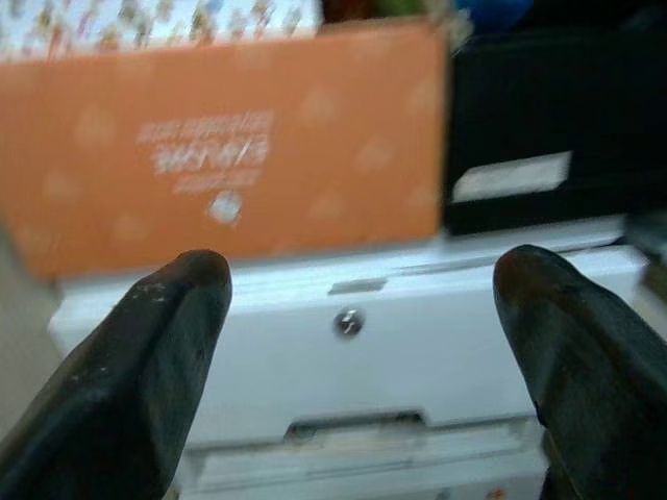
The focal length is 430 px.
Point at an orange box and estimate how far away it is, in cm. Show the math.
Location: (290, 146)
Opposite edges: (214, 47), (237, 257)
Size in pixels = √((237 - 214)² + (257 - 47)²) = 211 px
Physical size ≈ 13.2 cm
Depth = focal length · physical size / size in pixels = 430 · 13.2 / 211 = 26.9 cm
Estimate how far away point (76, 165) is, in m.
0.254
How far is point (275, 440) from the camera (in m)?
0.381
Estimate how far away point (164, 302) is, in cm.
6.7
